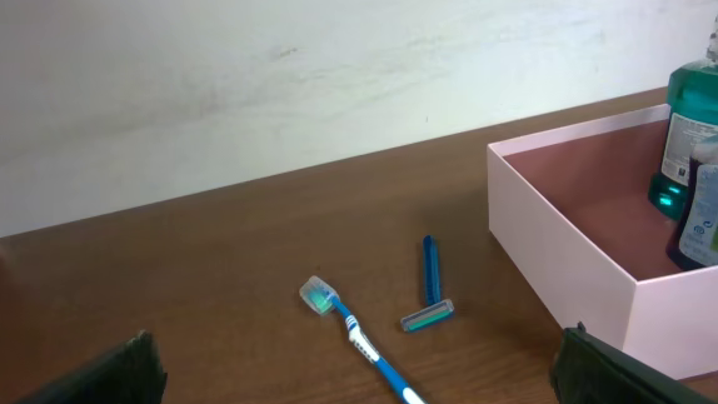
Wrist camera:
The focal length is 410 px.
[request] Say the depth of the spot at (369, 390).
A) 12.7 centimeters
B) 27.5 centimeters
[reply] B)
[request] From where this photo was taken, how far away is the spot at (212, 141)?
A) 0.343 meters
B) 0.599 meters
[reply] B)
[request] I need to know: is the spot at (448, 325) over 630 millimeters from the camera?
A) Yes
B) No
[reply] B)
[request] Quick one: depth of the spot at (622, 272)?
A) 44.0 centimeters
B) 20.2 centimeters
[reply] B)
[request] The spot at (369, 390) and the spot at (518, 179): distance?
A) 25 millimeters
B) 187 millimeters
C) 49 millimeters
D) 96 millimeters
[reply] B)
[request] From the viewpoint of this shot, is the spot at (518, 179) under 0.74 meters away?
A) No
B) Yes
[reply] B)
